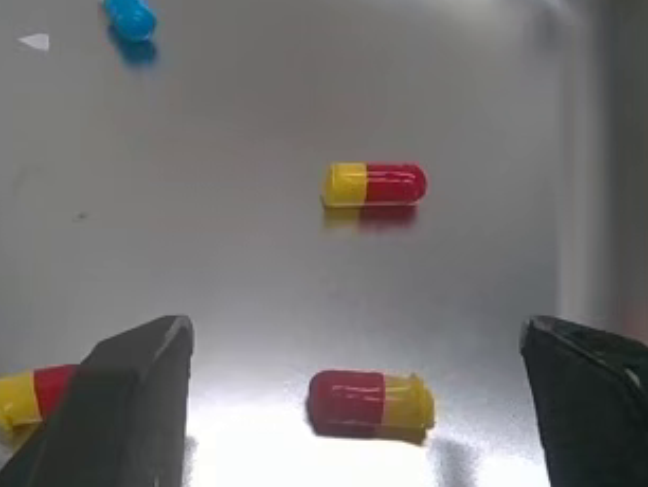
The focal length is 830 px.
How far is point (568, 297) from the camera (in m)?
0.130
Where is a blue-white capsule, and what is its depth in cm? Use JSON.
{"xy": [130, 17], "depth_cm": 15.7}
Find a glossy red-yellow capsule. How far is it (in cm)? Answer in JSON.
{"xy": [352, 183], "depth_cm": 13.8}
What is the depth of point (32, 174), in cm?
13.9
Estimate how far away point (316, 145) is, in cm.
14.7
